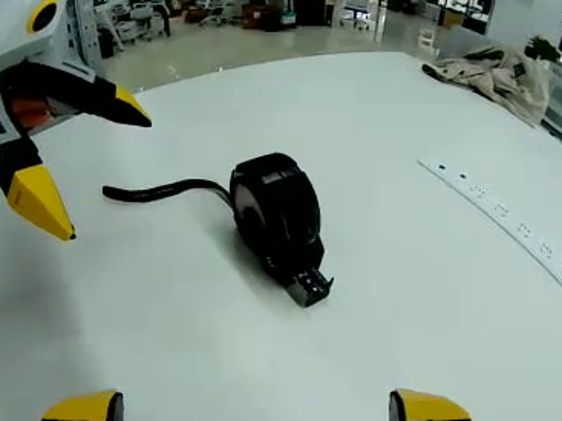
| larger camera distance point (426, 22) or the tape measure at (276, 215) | Point (426, 22). |
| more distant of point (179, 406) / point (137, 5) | Point (137, 5). |
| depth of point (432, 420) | 68 millimetres. |
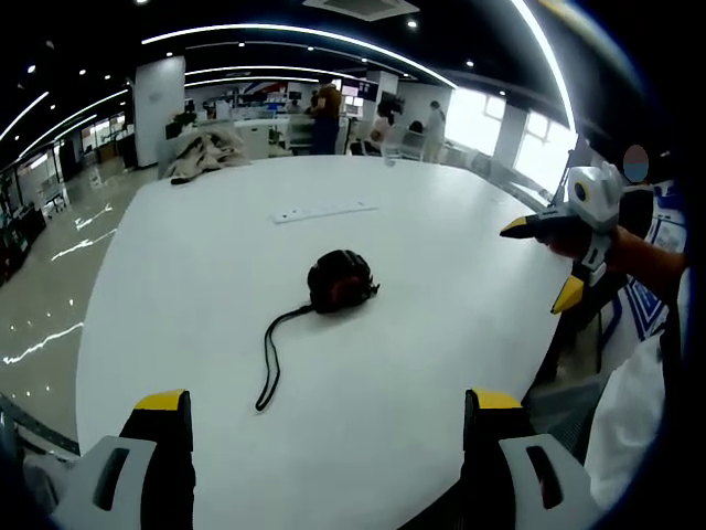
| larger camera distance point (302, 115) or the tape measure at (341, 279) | Point (302, 115). |
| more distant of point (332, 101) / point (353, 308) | Point (332, 101). |
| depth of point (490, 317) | 377 millimetres. |
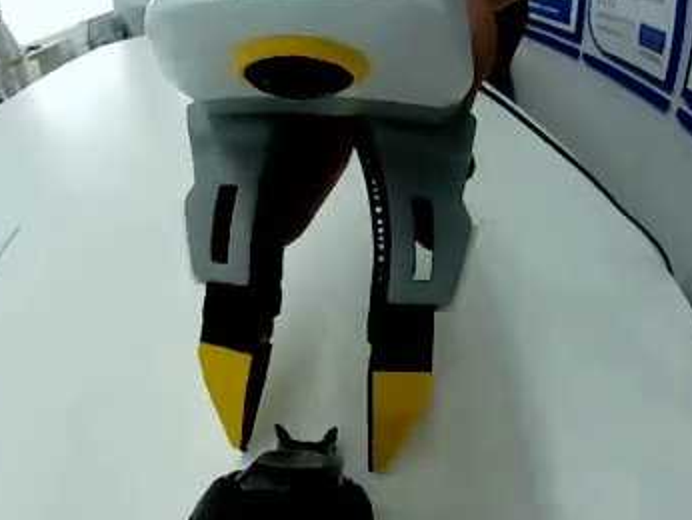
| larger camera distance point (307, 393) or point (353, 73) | Point (307, 393). |
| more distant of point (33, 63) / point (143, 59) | Point (33, 63). |
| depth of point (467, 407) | 183 millimetres. |
